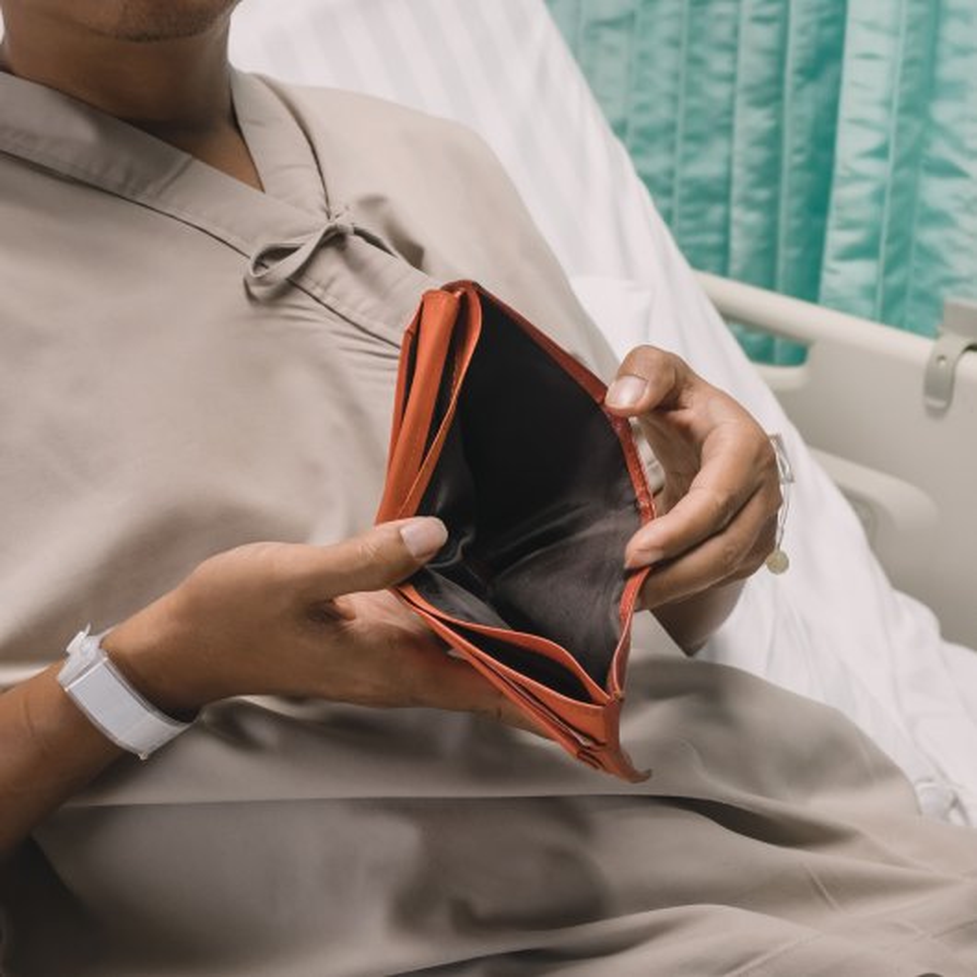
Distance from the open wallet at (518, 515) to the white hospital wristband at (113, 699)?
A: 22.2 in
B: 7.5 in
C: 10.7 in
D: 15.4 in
B
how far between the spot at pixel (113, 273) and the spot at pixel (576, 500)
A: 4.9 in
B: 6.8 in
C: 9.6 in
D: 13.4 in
C
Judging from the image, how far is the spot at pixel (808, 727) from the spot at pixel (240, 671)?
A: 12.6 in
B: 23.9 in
A
